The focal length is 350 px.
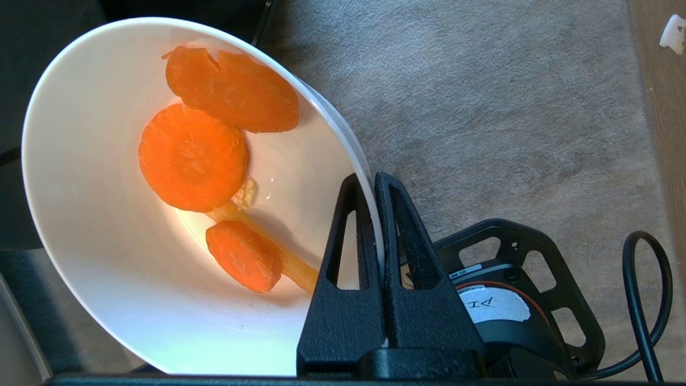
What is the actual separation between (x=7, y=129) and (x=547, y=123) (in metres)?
0.913

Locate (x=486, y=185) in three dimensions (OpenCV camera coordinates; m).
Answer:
(0.322, -0.020, 0.790)

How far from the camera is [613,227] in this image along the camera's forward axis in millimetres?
770

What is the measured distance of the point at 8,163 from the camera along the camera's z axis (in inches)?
17.43

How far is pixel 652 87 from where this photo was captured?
2.282 feet

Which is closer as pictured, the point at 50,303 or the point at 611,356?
the point at 611,356

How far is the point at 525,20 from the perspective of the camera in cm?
69.6

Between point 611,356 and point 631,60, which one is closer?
point 631,60

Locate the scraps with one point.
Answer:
(194, 156)

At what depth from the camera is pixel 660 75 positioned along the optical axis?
688 mm

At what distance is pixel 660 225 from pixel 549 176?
0.872 feet

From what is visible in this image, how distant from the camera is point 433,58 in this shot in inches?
29.12

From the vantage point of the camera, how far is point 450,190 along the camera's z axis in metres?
0.807

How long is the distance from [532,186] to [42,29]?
87.1 cm

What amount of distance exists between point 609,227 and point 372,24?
2.261ft

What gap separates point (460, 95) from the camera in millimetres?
752

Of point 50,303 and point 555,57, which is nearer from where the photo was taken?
point 555,57

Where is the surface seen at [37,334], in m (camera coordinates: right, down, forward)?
(-1.011, 0.459, 1.121)

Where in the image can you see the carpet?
(482, 106)
